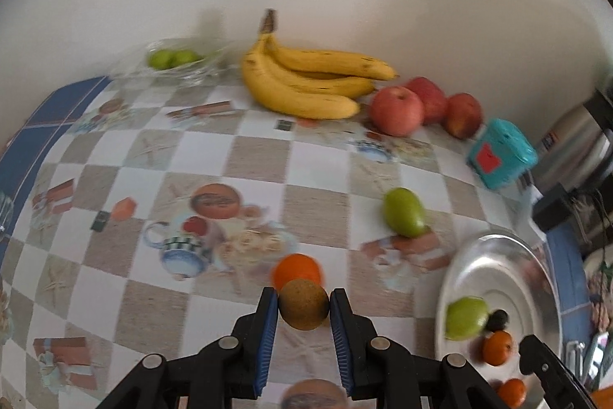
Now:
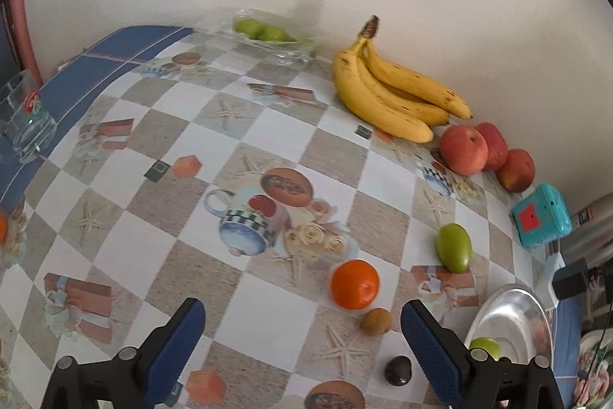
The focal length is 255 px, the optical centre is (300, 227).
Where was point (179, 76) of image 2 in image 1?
[106, 125]
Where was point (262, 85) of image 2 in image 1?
[180, 110]
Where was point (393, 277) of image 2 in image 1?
[342, 261]
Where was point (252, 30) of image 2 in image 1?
[164, 61]
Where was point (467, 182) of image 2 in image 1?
[409, 142]
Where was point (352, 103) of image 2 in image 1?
[267, 100]
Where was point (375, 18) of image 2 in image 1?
[271, 11]
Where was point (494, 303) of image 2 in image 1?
[467, 257]
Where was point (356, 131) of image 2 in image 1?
[277, 127]
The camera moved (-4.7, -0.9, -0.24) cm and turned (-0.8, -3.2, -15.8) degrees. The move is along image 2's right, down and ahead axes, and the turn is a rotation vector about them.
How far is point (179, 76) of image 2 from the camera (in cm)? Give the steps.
In image 1: (106, 125)
Lens distortion: too large to triangulate
Depth: about 28.9 cm
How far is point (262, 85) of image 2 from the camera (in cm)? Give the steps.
In image 1: (180, 110)
Lens distortion: too large to triangulate
Depth: about 31.0 cm
